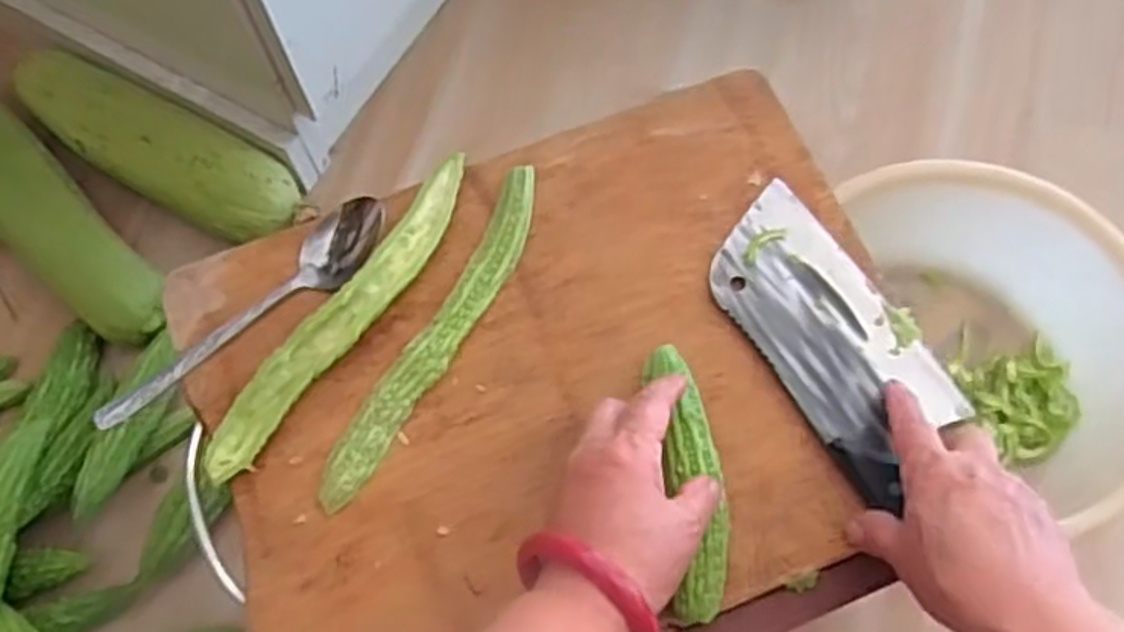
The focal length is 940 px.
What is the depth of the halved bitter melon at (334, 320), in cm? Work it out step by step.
Endpoints: (462, 176), (206, 474)
Physical size ≈ 22.6 cm
Size in the image = √((462 − 206)² + (474 − 176)²) = 393 px
Depth = focal length × physical size / size in the image = 940 × 22.6 / 393 = 54.1 cm
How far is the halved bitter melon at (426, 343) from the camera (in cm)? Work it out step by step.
Endpoints: (535, 177), (324, 513)
Physical size ≈ 22.7 cm
Size in the image = √((535 − 324)² + (513 − 177)²) = 397 px
Depth = focal length × physical size / size in the image = 940 × 22.7 / 397 = 53.7 cm
